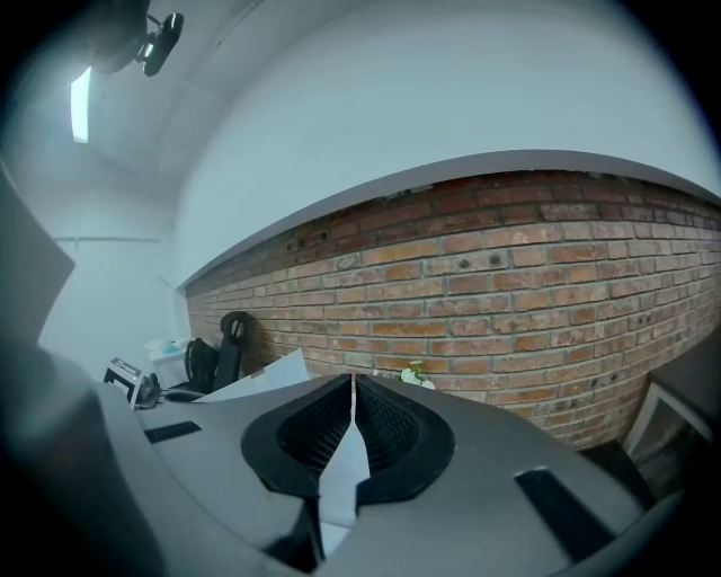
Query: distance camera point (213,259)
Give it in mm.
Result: 829 millimetres.
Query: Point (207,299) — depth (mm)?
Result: The depth is 1247 millimetres.
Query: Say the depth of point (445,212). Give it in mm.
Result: Roughly 431 millimetres from the viewpoint.
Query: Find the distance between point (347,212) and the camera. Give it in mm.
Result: 568 millimetres from the camera.
